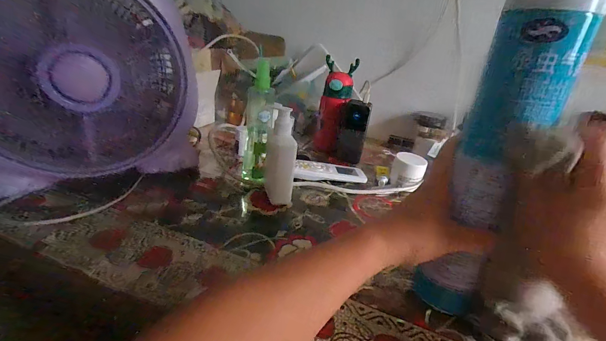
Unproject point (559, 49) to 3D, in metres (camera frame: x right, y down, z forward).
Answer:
(0.184, -0.087, 0.214)

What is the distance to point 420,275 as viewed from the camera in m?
0.357

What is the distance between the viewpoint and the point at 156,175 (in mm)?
501

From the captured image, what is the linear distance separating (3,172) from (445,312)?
1.596 feet

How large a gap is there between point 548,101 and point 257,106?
362 millimetres

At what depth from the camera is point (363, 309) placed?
1.027ft

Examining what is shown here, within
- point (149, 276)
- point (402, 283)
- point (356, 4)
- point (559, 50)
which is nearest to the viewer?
point (559, 50)

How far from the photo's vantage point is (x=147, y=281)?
31.1 centimetres

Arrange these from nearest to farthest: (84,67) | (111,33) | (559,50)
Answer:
(559,50), (84,67), (111,33)

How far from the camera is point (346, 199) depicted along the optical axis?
510 mm

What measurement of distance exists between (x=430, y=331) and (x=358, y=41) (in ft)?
2.343

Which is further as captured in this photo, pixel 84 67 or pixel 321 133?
pixel 321 133

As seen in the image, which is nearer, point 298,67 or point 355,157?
point 355,157

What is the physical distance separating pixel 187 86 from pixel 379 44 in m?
0.527

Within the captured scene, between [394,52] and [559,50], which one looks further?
[394,52]

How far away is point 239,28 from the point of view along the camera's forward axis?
0.844 metres

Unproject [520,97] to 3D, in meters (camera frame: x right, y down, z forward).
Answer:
(0.169, -0.056, 0.232)

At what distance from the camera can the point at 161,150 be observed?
495 millimetres

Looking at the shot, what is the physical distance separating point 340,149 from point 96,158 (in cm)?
47.6

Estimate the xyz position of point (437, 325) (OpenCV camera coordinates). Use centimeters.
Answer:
(13.8, 15.9, 30.7)

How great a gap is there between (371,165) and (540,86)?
479mm

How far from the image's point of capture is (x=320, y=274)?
252 millimetres

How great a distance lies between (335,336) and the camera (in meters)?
0.280
